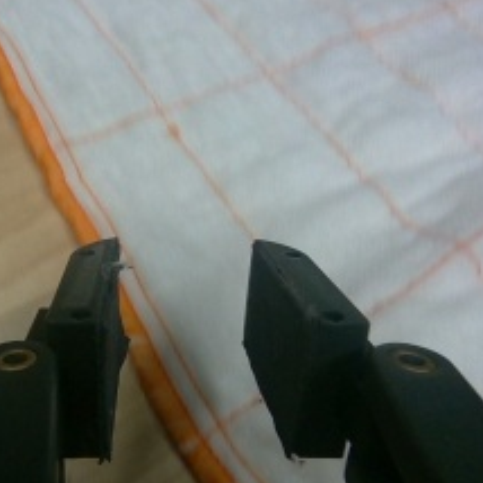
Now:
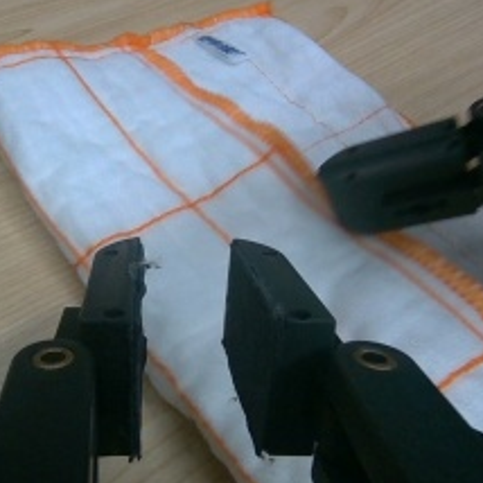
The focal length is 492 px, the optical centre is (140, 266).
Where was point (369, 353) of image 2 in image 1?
on the gripper
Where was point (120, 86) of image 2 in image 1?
out of view
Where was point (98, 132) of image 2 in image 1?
out of view
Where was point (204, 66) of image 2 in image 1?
out of view
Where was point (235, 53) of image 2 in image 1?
out of view
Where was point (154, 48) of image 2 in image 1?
out of view
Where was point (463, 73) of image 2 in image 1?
out of view
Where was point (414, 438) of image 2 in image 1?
on the gripper
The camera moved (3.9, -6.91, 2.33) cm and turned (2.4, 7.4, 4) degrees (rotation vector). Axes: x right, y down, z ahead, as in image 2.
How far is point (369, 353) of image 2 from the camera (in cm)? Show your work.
Match in image 1: it moves with the camera, so can't triangulate
Estimated depth ≈ 7.0 cm
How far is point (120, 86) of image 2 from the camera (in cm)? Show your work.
Match in image 1: out of view, so can't triangulate
Estimated depth ≈ 19.4 cm
